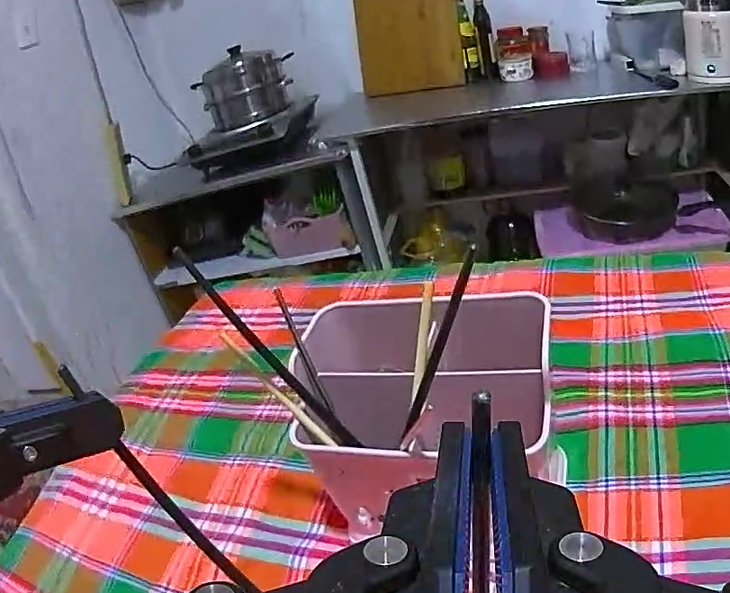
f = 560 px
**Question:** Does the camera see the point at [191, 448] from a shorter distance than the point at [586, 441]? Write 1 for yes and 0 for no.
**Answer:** 0

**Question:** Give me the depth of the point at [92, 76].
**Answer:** 1.39 metres

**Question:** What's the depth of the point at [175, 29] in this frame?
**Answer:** 1.68 metres

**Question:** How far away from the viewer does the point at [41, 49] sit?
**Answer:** 1.21 metres

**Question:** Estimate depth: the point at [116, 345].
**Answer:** 1.55 metres

